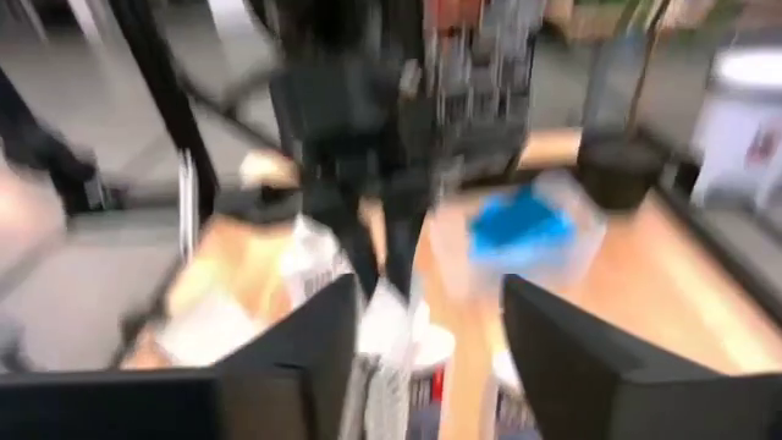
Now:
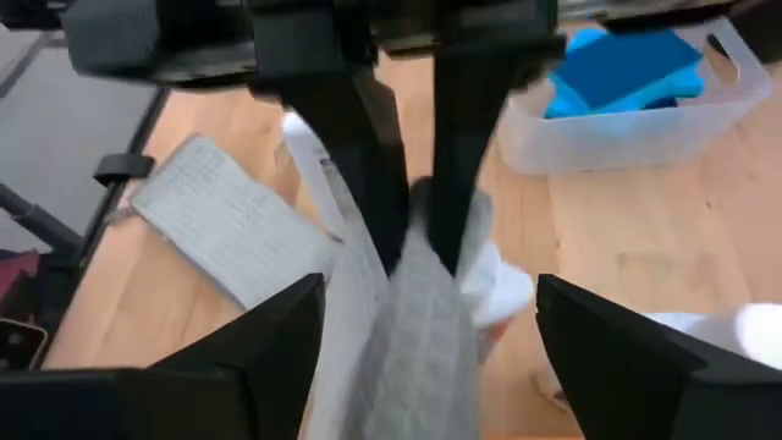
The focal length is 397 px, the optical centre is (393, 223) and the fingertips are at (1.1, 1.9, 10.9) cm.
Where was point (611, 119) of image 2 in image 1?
[515, 256]
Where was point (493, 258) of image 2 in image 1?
[424, 317]
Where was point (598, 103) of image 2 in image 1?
[502, 244]
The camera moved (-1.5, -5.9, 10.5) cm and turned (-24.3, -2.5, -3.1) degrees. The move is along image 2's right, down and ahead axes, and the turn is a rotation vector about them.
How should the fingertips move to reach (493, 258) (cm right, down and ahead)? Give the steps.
Match in image 1: (424, 317)
Lens distortion: small
With the camera's turn undone = (424, 317) rotated by (24.3, 2.5, 3.1) degrees = (441, 148)
Parallax in y = 148 − 258 = -110 px
Pixels from centre = 148 − 223 = -75 px
Depth = (focal length × move down − pixels from centre × move ahead) / parallax = (397 × (-5.9) − (-75) × 10.5) / (-110) = (-2342.3 − (-787.5)) / (-110) = -1554.8 / (-110) = 14.1 cm
Right of the camera = (x − centre x) × depth / focal length = (493 − 393) × 14.1 / 397 = 3.6 cm
Down from the camera = (y − centre y) × depth / focal length = (258 − 223) × 14.1 / 397 = 1.2 cm
Offset = (right, down, depth) − fingertips = (3.6, 1.2, 14.1) − (1.1, 1.9, 10.9) = (2.5, -0.7, 3.2) cm
If I closed now, would that point be between the fingertips? no
